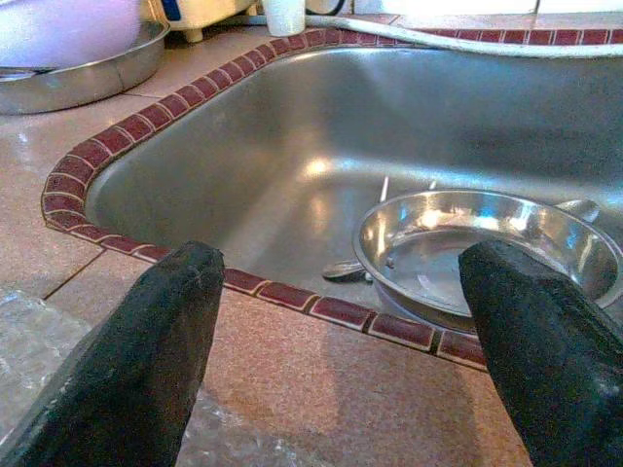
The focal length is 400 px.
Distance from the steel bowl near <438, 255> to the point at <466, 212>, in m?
It's about 0.040 m.
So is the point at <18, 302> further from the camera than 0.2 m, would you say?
no
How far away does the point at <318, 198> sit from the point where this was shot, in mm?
416 mm.
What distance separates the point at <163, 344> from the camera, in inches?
2.5 in or so.
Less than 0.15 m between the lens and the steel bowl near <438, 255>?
no
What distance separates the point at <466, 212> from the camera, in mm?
I'd say 293 mm.
